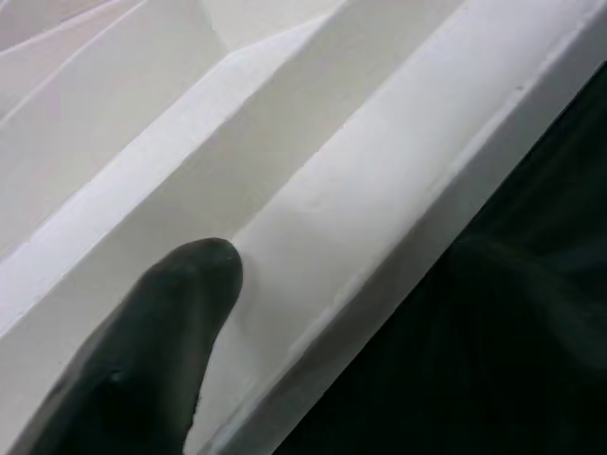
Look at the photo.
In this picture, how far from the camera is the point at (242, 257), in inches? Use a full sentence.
Looking through the camera, the point at (242, 257) is about 4.5 inches away.
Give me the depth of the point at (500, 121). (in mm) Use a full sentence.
Along the camera's viewing axis, the point at (500, 121) is 85 millimetres out.
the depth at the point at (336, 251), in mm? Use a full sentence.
In camera coordinates, the point at (336, 251) has a depth of 99 millimetres.
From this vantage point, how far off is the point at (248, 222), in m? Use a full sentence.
Along the camera's viewing axis, the point at (248, 222) is 0.123 metres out.
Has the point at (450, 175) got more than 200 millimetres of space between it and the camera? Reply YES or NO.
NO
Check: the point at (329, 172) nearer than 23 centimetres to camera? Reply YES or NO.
YES
